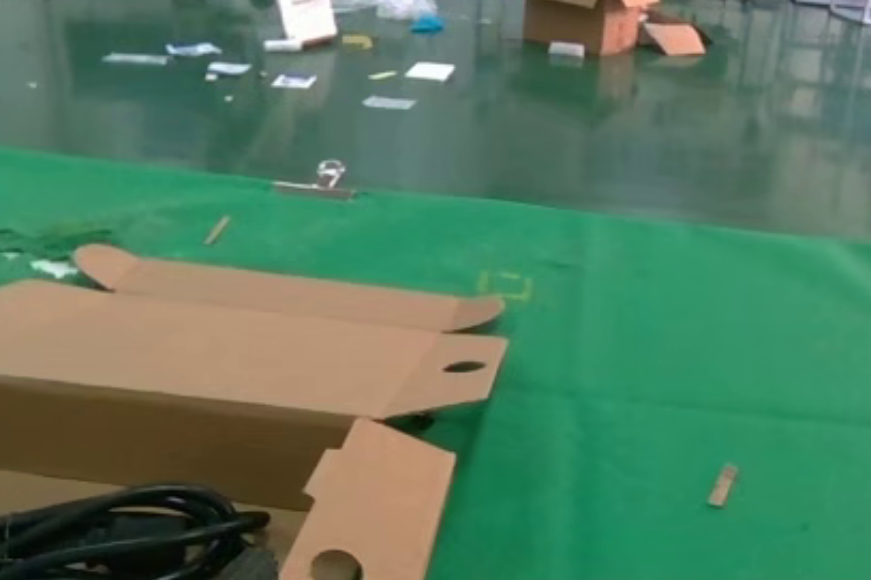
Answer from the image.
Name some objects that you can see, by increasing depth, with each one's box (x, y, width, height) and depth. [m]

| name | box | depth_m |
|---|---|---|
| metal binder clip | [274, 161, 83, 38] | 0.784 |
| white paper sheet | [404, 62, 52, 19] | 3.890 |

